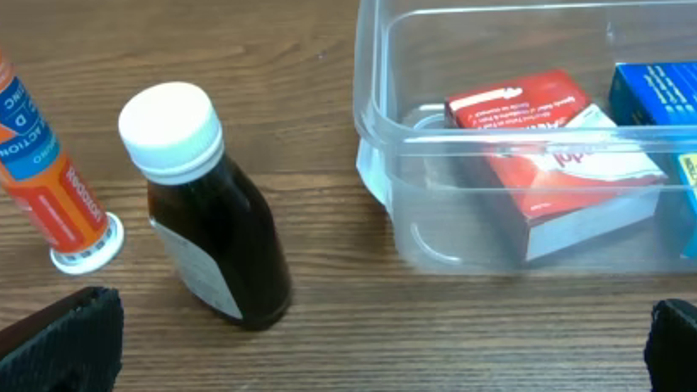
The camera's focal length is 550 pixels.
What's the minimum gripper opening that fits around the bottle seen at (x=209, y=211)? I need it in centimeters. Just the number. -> 3.8
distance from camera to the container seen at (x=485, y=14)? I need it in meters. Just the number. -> 0.285
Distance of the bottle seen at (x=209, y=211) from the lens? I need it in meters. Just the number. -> 0.189
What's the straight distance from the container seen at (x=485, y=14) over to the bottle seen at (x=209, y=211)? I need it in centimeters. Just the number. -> 17.1
